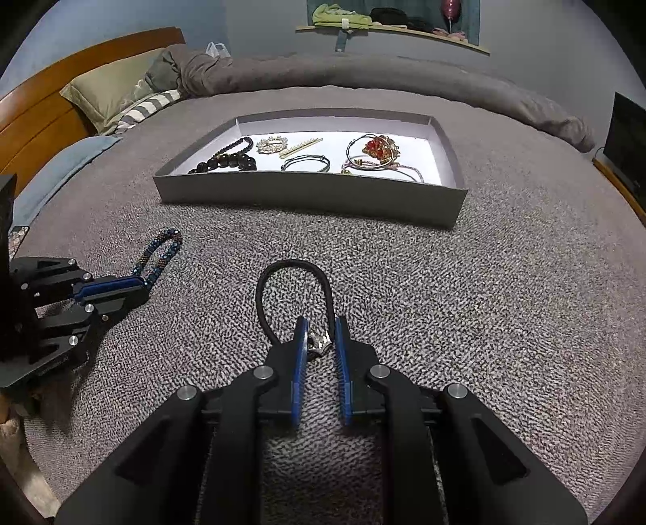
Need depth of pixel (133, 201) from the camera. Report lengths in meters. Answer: 0.246
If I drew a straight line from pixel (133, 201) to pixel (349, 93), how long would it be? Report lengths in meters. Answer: 0.549
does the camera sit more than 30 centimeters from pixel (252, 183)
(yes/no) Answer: no
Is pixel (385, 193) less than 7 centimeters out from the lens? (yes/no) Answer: no
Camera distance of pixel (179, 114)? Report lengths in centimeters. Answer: 59.1
